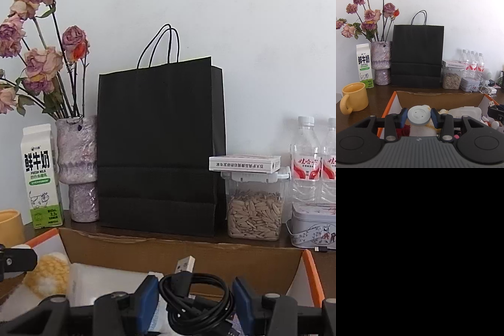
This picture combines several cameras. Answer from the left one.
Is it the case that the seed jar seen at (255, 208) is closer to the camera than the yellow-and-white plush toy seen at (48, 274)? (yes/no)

no

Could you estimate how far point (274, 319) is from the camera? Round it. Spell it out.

three inches

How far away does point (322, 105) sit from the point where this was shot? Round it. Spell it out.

twenty inches

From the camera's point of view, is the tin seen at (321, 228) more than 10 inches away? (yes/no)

yes

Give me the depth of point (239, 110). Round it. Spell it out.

twenty-two inches

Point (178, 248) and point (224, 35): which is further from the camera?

point (224, 35)

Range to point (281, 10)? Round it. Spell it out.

twenty inches

